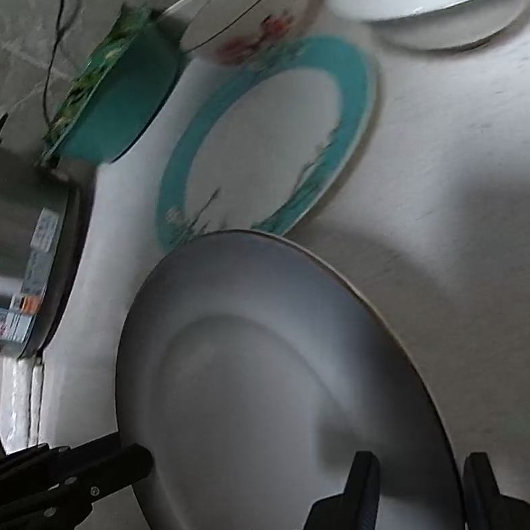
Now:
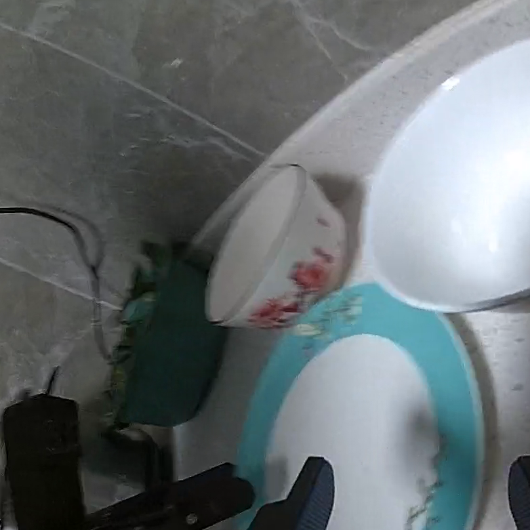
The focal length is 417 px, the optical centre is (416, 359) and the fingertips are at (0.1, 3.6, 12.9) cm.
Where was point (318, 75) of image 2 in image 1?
out of view
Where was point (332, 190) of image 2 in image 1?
out of view
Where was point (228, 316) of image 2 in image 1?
[200, 44]
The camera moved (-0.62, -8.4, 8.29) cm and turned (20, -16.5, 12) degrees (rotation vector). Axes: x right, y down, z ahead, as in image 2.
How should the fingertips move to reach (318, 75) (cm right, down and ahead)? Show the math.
In image 1: out of view, so can't triangulate
Estimated depth ≈ 21.3 cm
Right of the camera ≈ -6.2 cm
Down from the camera ≈ -17.9 cm
Offset = (right, down, depth) - fingertips = (-6.2, -17.9, 21.3) - (0.1, 3.6, 12.9) = (-6.3, -21.5, 8.4) cm
Between the fingers? no
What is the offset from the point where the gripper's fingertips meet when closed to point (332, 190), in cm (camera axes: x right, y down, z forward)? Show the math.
In image 1: out of view, so can't triangulate
Estimated depth ≈ 29.9 cm
Right of the camera ≈ -6.5 cm
Down from the camera ≈ -13.1 cm
Offset = (right, down, depth) - fingertips = (-6.5, -13.1, 29.9) - (0.1, 3.6, 12.9) = (-6.6, -16.7, 17.0) cm
Between the fingers? no
